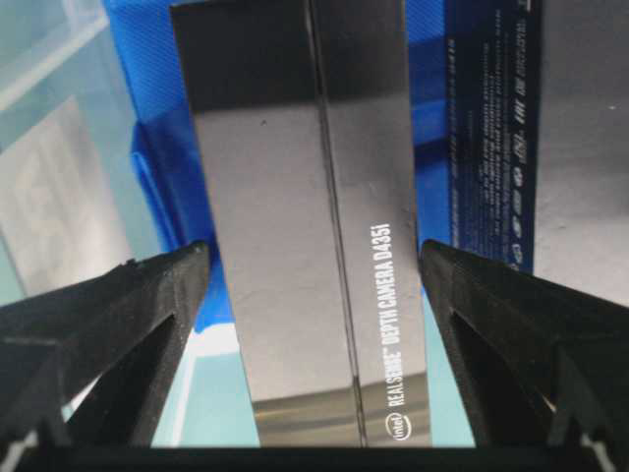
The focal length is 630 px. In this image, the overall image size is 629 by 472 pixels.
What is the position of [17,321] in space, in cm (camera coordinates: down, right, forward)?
(1.5, -4.8, 10.4)

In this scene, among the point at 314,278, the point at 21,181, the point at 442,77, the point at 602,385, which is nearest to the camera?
the point at 602,385

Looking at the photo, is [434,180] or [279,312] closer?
[279,312]

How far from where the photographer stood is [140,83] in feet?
0.681

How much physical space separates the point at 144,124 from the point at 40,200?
7.6cm

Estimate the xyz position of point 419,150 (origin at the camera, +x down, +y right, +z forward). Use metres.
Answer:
(-0.031, 0.045, 0.245)

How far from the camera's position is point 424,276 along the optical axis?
16.0cm

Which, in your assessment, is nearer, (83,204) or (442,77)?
(83,204)

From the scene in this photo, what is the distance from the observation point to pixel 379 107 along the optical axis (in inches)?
5.66

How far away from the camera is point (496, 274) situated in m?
0.126

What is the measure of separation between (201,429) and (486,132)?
14.3 cm

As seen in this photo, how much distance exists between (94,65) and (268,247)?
0.261 ft

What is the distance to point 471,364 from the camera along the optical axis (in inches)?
5.24

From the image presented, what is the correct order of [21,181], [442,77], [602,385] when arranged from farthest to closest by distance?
[442,77] > [21,181] > [602,385]

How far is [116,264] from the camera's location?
7.19 inches

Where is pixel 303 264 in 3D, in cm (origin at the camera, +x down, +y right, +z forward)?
(0.8, 0.0, 16.2)

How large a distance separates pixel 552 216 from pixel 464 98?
0.069 meters

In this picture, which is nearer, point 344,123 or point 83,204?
point 344,123

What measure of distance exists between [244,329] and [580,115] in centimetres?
10.2

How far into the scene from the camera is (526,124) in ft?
0.523

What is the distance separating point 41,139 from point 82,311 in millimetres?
57

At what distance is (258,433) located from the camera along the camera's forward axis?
0.617 feet

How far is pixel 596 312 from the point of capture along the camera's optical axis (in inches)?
4.05
